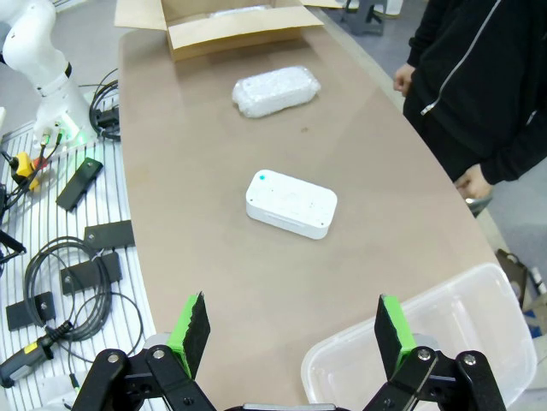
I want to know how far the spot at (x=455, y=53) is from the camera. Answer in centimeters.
Roughly 55.1 centimeters.

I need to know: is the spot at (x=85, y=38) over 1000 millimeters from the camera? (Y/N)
Y

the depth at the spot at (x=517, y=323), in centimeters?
33.4 centimeters, roughly.

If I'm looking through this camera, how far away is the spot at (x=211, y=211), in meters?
I'd say 0.502 meters.

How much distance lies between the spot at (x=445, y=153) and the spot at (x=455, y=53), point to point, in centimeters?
About 26.4 centimeters.

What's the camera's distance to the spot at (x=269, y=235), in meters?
I'd say 0.487 meters.

